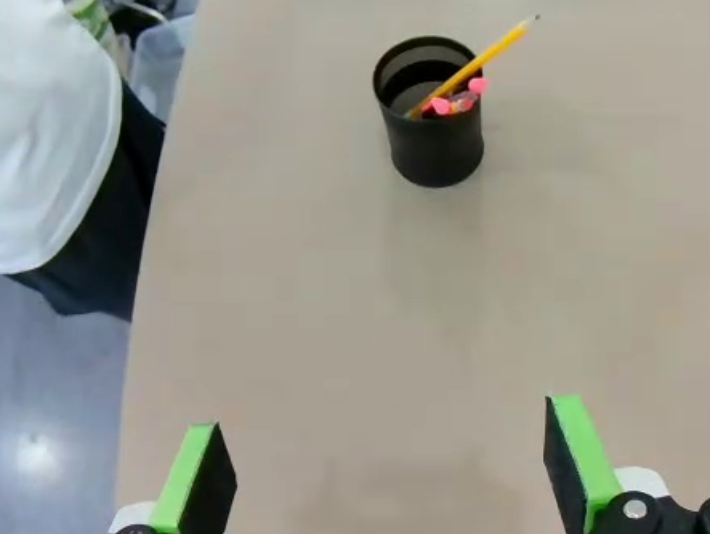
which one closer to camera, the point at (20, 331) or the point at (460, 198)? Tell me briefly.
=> The closer one is the point at (460, 198).
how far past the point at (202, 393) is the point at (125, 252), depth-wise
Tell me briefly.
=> Looks like 27.0 centimeters.
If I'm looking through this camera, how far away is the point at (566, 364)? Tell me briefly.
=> Roughly 41.8 centimeters from the viewpoint.
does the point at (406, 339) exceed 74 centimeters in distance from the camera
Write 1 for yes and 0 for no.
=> 0
